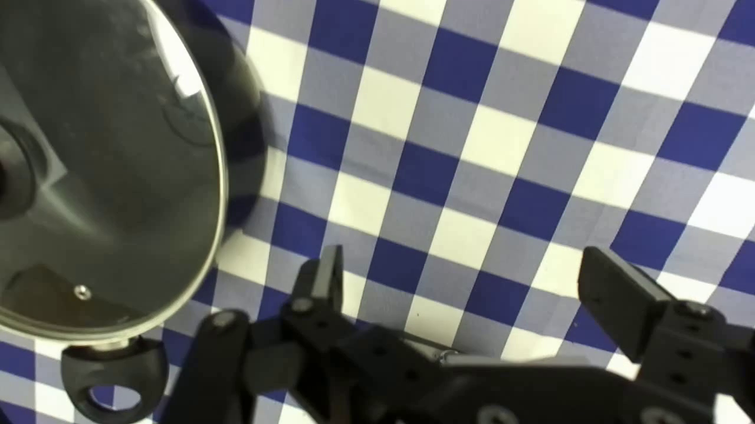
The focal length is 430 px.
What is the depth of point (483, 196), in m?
0.330
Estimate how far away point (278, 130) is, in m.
0.335
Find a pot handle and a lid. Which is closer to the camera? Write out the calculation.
Pot handle: at (130, 367), depth: about 29.7 cm
Lid: at (114, 190), depth: about 36.7 cm
Depths: 29.7 < 36.7
Answer: pot handle
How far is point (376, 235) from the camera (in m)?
0.353
